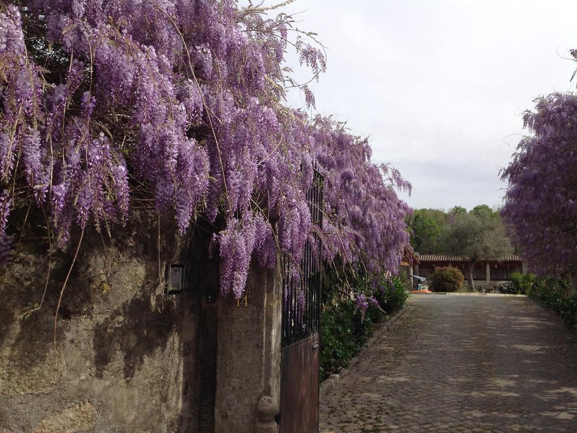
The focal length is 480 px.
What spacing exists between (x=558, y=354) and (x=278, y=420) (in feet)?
29.5

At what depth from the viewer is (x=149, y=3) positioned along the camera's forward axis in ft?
8.43

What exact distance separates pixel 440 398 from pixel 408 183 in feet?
24.6

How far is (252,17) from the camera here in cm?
371

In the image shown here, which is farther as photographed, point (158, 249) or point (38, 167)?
point (158, 249)

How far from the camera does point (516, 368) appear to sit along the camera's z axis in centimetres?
878

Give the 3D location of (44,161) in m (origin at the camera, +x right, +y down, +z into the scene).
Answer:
(-1.06, -0.24, 2.07)

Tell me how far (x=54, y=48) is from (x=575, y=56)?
326 inches

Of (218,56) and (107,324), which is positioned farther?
(218,56)

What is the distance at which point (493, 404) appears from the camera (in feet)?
21.6

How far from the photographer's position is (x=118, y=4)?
241cm

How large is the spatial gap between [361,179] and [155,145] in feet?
27.8

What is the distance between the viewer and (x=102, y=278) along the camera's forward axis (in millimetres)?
2596

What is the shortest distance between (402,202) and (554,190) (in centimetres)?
457

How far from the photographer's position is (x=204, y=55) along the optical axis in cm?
298

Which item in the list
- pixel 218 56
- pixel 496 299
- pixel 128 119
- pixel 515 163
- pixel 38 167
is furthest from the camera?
pixel 496 299

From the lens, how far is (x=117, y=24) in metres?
2.38

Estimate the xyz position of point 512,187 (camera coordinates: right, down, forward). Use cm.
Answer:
(655, -84, 1393)

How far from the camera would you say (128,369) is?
276 cm

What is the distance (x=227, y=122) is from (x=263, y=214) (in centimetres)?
75

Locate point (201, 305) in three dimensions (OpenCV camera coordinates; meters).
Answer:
(-0.63, 0.65, 3.44)

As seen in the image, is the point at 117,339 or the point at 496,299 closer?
the point at 117,339

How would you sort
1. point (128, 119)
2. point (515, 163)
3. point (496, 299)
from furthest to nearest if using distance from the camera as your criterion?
point (496, 299) > point (515, 163) > point (128, 119)
